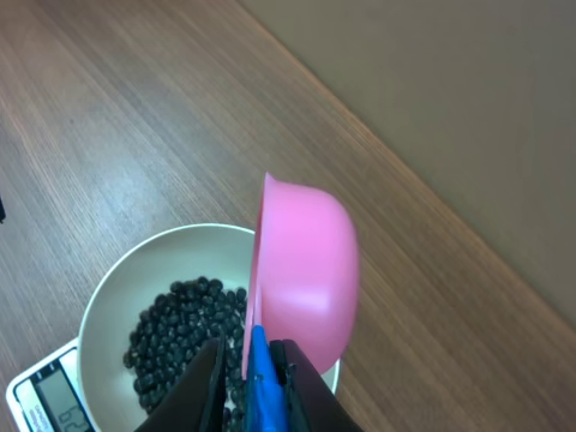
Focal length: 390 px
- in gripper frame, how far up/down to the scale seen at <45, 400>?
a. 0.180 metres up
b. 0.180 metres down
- b
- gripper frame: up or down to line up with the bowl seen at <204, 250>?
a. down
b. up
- a
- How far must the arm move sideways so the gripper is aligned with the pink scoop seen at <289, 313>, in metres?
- 0.011 metres to the right
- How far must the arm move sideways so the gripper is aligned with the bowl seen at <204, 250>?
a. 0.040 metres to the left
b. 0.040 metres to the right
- a
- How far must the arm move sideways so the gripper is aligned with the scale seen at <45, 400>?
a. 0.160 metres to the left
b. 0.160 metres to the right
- a
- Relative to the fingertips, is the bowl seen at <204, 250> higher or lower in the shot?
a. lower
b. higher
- b
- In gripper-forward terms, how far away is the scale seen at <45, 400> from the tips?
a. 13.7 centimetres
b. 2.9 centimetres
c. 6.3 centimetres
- a
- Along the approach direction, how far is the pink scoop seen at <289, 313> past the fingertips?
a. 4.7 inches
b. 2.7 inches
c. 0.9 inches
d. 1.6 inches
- c
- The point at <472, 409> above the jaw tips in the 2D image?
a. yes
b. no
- b
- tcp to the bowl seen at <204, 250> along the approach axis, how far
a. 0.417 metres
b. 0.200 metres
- b
